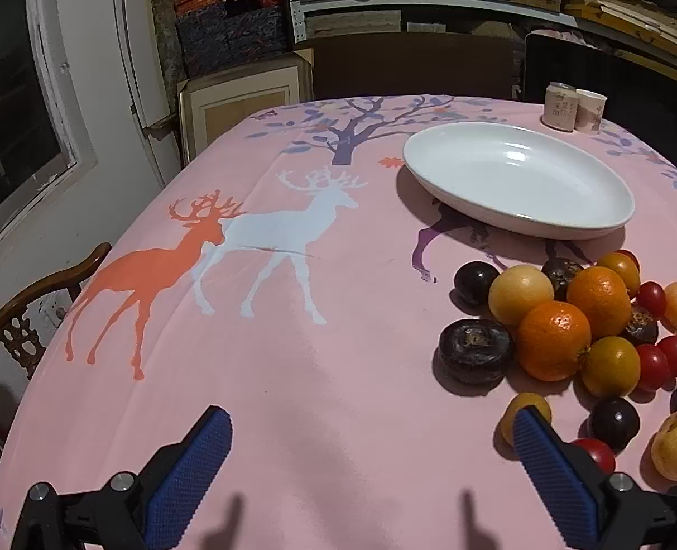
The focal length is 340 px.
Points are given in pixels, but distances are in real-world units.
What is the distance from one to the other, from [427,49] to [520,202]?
3.976 feet

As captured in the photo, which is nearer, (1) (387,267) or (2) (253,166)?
(1) (387,267)

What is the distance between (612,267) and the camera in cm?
18.4

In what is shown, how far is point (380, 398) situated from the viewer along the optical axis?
0.174 metres

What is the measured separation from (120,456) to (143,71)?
1.623m

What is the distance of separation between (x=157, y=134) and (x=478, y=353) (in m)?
1.657

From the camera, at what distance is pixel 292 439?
16.1 cm

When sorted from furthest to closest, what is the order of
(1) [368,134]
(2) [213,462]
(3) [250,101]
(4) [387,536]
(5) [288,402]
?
(3) [250,101], (1) [368,134], (5) [288,402], (4) [387,536], (2) [213,462]

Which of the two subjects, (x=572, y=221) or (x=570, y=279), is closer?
(x=570, y=279)

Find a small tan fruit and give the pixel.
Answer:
(534, 401)

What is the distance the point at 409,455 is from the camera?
14.8 centimetres

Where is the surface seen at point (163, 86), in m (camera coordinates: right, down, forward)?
(-0.845, -0.911, 1.303)

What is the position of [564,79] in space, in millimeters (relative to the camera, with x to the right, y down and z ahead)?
(902, -860, 1034)

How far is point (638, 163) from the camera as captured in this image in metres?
0.395

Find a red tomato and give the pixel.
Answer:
[596, 452]

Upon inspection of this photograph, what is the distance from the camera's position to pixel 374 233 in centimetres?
29.2

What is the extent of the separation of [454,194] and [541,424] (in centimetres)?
20.9

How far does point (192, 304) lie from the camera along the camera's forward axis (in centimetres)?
24.5

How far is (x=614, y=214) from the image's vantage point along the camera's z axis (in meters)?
0.257
